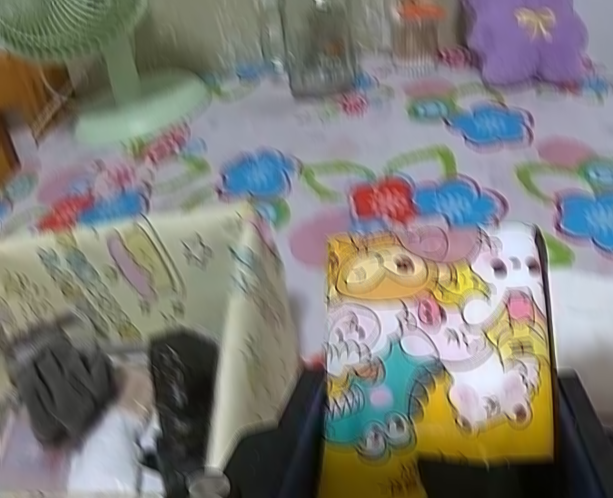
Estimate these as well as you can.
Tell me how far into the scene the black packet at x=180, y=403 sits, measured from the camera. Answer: 248 mm
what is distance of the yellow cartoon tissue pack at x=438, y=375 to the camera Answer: 102 mm
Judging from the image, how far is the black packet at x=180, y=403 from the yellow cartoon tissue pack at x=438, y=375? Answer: 175 mm
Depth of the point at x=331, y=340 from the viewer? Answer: 110 mm
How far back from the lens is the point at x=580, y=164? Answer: 422 mm
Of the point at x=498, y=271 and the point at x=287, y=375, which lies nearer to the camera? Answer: the point at x=498, y=271
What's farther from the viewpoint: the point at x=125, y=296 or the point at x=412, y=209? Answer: the point at x=412, y=209
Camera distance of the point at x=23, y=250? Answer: 276 mm
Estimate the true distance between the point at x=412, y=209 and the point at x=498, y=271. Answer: 298 mm
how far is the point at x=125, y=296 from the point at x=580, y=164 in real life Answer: 363 mm
